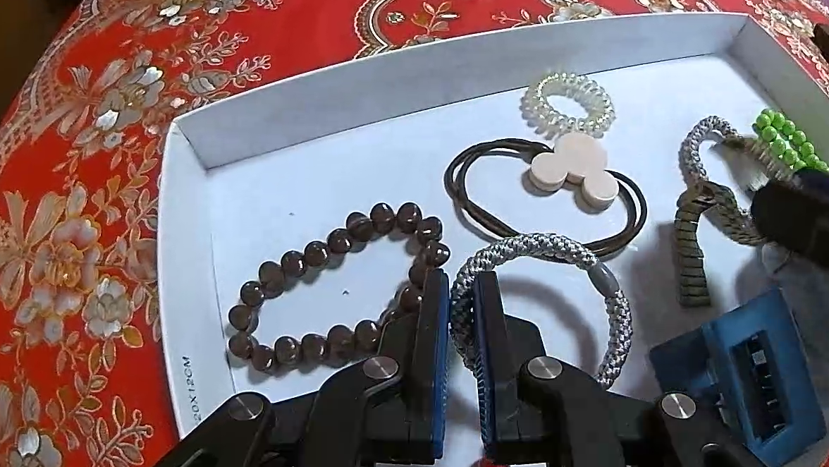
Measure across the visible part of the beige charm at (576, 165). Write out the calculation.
Real span ≈ 3.4 cm
Edge pixels: (538, 154), (615, 178)
Apparent span = √((615 − 538)² + (178 − 154)²) = 81 px
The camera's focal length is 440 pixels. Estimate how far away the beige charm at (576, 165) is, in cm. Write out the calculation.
Distance from the camera = focal length × real span ÷ apparent span = 440 × 3.4 ÷ 81 = 18.5 cm
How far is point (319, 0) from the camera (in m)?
0.247
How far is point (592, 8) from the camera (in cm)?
26.2
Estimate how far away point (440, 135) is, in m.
0.186
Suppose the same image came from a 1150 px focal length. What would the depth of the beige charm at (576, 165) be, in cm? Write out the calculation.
Distance from the camera = focal length × real span ÷ apparent span = 1150 × 3.4 ÷ 81 = 48.3 cm
